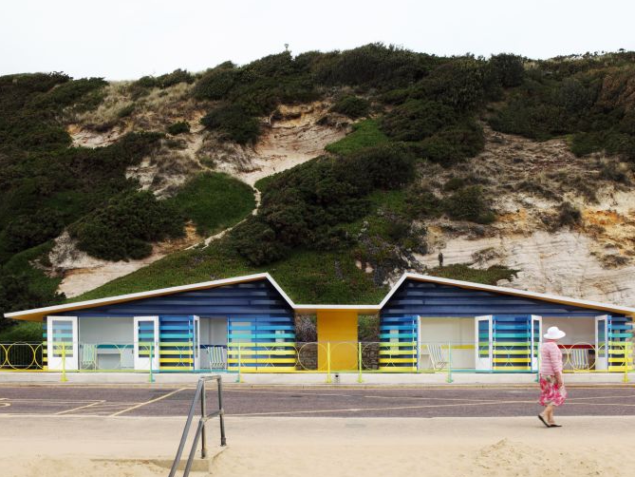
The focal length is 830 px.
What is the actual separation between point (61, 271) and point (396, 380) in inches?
1025

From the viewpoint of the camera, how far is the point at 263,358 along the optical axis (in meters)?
25.8

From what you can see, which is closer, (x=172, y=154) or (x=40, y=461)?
(x=40, y=461)

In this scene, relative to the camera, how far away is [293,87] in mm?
60356

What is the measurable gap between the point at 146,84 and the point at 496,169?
31585 millimetres

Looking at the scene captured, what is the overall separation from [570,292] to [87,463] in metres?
34.6

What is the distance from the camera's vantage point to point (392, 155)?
47861mm

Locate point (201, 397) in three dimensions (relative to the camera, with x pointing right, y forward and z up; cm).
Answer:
(-131, 940, -180)

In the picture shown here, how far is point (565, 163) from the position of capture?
154 feet

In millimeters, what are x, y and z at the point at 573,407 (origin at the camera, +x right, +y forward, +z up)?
(4988, 15981, -3279)

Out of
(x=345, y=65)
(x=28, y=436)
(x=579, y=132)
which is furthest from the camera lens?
(x=345, y=65)

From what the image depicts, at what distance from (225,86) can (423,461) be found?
54.4 meters

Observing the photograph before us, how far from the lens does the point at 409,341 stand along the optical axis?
86.1 feet

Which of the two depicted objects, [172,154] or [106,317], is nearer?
[106,317]

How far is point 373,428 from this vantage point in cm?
1308

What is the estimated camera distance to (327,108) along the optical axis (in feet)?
191

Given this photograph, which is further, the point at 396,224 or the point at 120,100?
the point at 120,100

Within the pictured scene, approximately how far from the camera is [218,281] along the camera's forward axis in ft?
83.4

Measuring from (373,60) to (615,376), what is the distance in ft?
137

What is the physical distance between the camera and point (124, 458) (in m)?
9.28

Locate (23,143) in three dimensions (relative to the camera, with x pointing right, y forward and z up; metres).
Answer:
(-20.62, 58.61, 6.68)

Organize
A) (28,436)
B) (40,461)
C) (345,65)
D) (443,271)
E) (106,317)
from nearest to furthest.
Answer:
(40,461)
(28,436)
(106,317)
(443,271)
(345,65)

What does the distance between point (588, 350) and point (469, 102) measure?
1207 inches
